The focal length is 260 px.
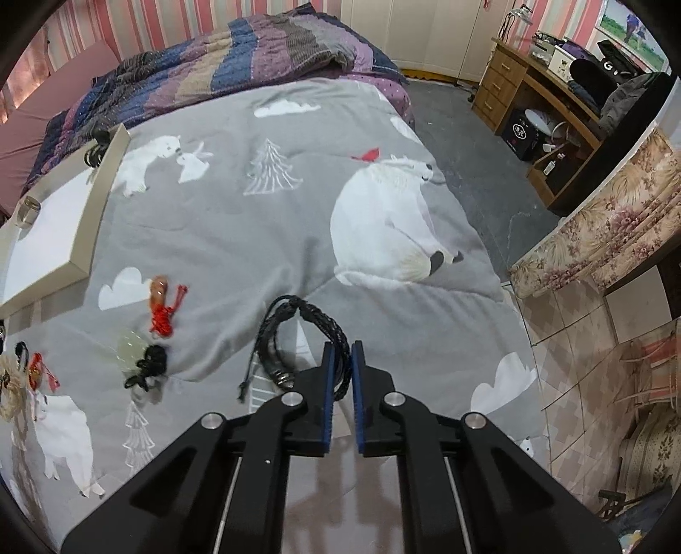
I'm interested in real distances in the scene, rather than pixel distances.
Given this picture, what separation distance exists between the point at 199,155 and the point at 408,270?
24.3 centimetres

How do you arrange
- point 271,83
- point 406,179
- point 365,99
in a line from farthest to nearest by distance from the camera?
point 271,83
point 365,99
point 406,179

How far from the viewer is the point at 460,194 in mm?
1227

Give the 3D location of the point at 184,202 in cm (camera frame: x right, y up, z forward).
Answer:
(-14.7, 7.3, 20.7)

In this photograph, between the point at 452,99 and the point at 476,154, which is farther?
the point at 452,99

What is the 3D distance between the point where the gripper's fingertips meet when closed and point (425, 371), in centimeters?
7.1

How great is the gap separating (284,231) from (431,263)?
11.6 centimetres

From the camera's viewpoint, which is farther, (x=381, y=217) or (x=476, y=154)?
(x=476, y=154)

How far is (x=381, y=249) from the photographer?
0.20m

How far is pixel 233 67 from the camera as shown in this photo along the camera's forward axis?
0.74 metres

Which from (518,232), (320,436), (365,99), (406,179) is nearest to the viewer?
(320,436)

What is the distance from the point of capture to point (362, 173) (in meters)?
0.23

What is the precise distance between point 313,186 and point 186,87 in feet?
3.39

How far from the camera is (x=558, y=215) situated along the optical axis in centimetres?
128.4

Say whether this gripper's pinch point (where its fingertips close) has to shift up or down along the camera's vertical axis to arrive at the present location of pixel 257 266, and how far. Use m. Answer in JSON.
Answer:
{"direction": "up", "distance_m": 0.047}

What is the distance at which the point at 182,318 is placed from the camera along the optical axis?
167 millimetres

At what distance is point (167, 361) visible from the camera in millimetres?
153

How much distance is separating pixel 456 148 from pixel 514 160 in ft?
1.73

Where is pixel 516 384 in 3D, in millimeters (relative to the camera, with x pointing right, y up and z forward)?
(136, -81, 159)

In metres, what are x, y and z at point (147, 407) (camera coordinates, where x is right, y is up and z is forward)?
(-0.144, -0.095, 0.139)

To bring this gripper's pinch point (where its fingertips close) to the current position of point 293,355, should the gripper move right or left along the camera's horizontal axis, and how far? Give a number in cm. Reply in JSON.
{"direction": "left", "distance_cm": 3.2}

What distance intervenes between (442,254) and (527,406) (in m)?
0.15

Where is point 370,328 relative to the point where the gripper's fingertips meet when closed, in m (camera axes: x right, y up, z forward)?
(0.019, 0.004, 0.047)

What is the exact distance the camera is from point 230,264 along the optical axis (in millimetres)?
186

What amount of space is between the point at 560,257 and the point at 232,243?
3.212 feet

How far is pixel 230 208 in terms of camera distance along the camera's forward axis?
20.5 centimetres

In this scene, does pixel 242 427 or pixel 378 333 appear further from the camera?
pixel 378 333
